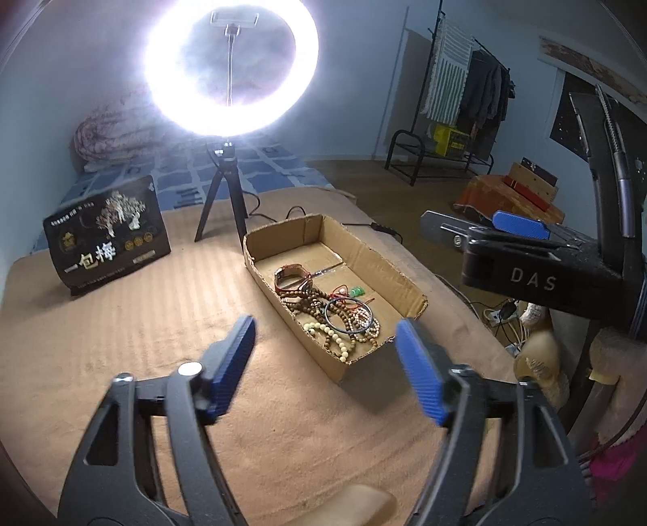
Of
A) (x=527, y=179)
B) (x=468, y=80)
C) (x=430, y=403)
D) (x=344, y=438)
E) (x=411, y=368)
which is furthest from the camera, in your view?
(x=468, y=80)

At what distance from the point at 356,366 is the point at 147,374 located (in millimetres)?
279

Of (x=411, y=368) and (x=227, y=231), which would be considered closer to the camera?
(x=411, y=368)

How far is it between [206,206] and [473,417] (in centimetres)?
47.8

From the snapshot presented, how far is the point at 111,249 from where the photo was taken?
310 millimetres

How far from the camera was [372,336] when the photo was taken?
1.095 ft

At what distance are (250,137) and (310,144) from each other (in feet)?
2.511

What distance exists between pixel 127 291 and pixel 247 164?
64.4cm

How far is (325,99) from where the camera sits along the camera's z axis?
1619 millimetres

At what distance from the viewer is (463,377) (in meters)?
0.070

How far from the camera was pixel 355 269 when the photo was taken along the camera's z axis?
1.435 ft

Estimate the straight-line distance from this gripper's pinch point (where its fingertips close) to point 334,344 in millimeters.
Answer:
207

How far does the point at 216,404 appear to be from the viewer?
0.065 meters

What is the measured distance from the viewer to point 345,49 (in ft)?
4.503

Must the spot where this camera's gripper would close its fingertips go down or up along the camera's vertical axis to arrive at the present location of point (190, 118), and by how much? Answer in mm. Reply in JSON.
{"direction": "up", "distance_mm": 238}

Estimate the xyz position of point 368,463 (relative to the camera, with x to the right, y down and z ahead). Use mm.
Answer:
(50, 233, 203)

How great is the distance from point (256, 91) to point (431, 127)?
86.10 inches

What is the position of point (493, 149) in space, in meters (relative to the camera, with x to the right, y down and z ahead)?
(2.045, -1.277, 2.293)

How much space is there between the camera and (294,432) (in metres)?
0.226

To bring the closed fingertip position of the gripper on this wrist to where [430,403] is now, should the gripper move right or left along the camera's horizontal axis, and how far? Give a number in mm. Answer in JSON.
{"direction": "right", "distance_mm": 38}

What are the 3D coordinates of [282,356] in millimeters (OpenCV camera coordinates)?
(-53, 131, 301)

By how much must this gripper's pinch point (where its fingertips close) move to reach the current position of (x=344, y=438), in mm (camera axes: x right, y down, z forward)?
(24, 174, 97)

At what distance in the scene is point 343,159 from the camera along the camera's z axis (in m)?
2.047

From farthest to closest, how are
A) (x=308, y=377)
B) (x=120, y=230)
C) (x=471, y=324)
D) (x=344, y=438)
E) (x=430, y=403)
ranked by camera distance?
(x=471, y=324) → (x=120, y=230) → (x=308, y=377) → (x=344, y=438) → (x=430, y=403)

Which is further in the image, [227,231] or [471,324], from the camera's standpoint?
[227,231]

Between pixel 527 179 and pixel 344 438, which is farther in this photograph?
pixel 527 179

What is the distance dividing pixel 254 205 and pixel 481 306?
94.7 cm
